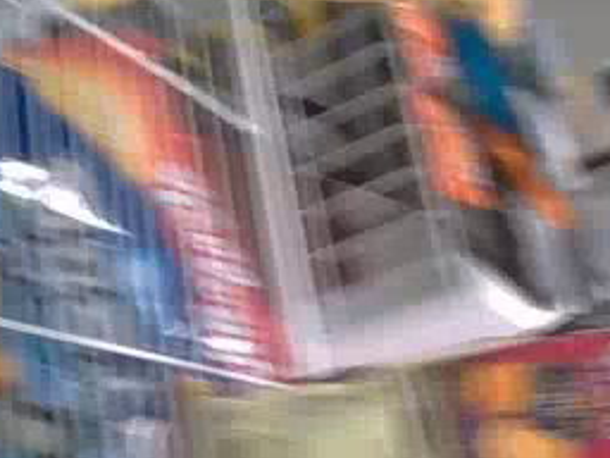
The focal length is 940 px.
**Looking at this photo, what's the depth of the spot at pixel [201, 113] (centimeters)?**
52.9 centimeters

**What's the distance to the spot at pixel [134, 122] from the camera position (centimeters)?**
48.6 centimeters

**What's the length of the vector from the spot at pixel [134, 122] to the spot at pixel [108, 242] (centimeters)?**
6.4 centimeters

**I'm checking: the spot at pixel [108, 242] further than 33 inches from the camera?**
no

